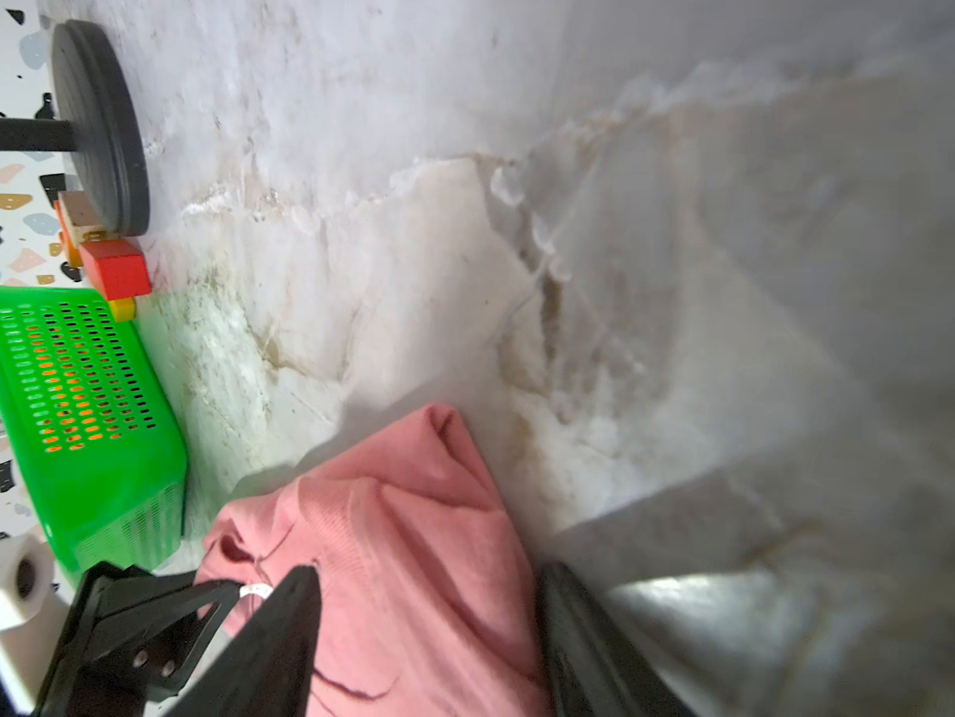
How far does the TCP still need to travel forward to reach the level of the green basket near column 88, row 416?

19.6 cm

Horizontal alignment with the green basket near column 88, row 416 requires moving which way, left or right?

left

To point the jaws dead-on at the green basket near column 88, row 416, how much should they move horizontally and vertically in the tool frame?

27.1 cm left and 9.2 cm down

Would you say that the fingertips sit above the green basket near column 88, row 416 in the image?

no

